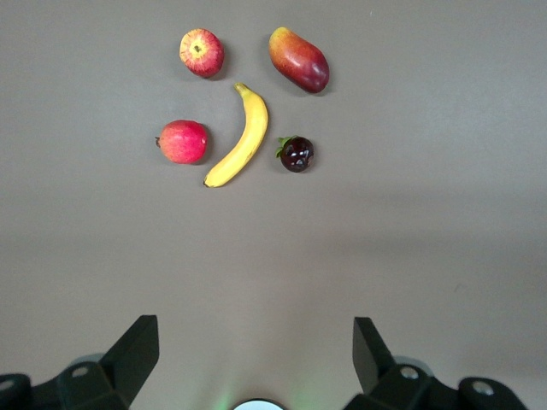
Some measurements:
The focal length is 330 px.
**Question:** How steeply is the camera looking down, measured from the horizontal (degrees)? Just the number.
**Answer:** 79

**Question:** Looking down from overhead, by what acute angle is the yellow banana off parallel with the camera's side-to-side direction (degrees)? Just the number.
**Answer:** 71

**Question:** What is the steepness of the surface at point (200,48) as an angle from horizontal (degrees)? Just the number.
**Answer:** 3

